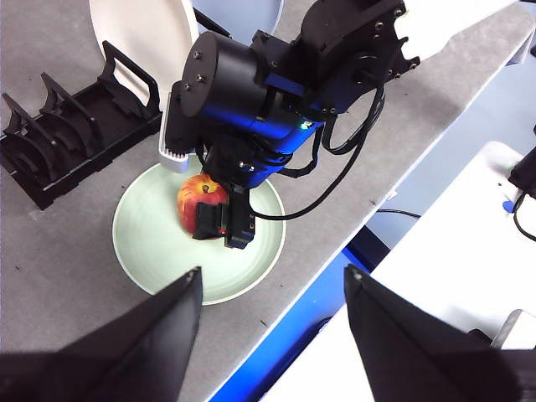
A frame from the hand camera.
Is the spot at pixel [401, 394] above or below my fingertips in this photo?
below

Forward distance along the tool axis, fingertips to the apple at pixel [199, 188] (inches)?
about 11.6 inches

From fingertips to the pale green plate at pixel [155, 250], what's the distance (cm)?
about 35.0 centimetres

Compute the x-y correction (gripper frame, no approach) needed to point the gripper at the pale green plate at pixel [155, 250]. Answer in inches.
5.5 inches left, 5.6 inches down

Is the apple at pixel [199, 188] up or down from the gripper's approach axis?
down

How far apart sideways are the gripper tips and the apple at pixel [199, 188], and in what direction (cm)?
8.4 centimetres left

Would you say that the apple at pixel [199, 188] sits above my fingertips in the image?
yes

